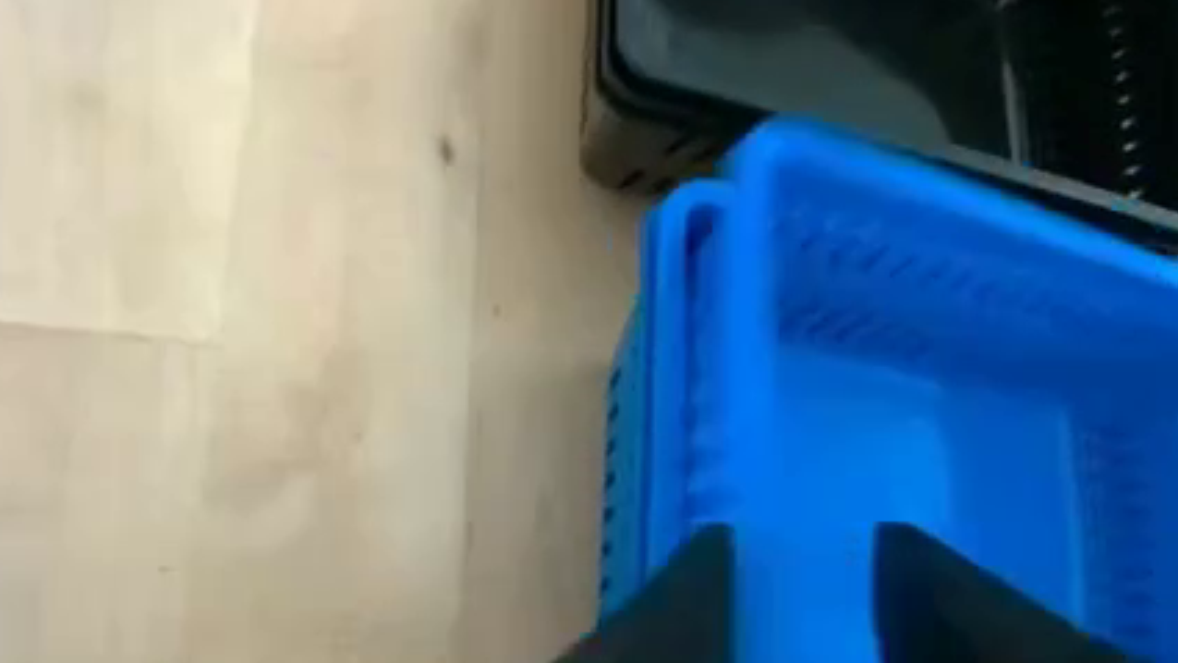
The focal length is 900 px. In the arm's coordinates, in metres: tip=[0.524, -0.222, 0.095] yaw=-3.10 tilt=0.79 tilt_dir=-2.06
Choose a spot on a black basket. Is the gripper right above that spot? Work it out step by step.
Black basket: at (979, 29)
Spot straight below the gripper: (572, 606)
Error right in the image ≈ 0.112 m
Error up in the image ≈ 0.173 m
Image right, in the arm's axes = (cos(yaw), sin(yaw)) = (cos(-3.10), sin(-3.10)) = (-0.999, -0.042)
Image up, in the arm's axes = (-sin(yaw), cos(yaw)) = (0.042, -0.999)
Move = error right × image right + error up × image up = 0.112 × (-0.999, -0.042) + 0.173 × (0.042, -0.999) = (-0.105, -0.178) m
New position = tip + move = (0.524, -0.222) + (-0.105, -0.178) = (0.419, -0.400) m
Length of the move = √((-0.105)² + (-0.178)²) = 0.207 m
Lined up (within 0.02 m)? 0.207 ≥ 0.02, so no
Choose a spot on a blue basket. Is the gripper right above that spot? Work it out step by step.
Blue basket: at (913, 356)
Spot straight below the gripper: (572, 606)
Error right in the image ≈ 0.067 m
Error up in the image ≈ 0.055 m
Image right, in the arm's axes = (cos(yaw), sin(yaw)) = (cos(-3.10), sin(-3.10)) = (-0.999, -0.042)
Image up, in the arm's axes = (-sin(yaw), cos(yaw)) = (0.042, -0.999)
Move = error right × image right + error up × image up = 0.067 × (-0.999, -0.042) + 0.055 × (0.042, -0.999) = (-0.065, -0.058) m
New position = tip + move = (0.524, -0.222) + (-0.065, -0.058) = (0.459, -0.280) m
Length of the move = √((-0.065)² + (-0.058)²) = 0.087 m
Lined up (within 0.02 m)? 0.087 ≥ 0.02, so no
